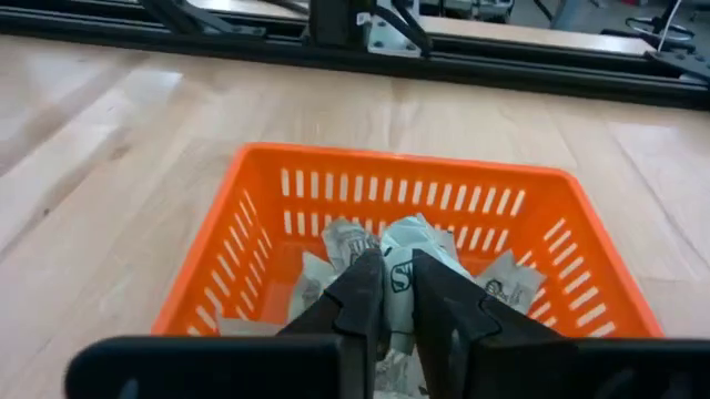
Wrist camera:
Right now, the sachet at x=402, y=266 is 1.1cm from the gripper tips.
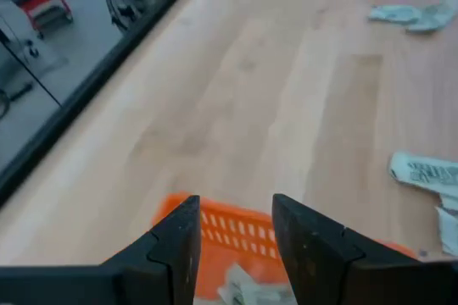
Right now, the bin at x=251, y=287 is 9.9cm from the gripper tips.
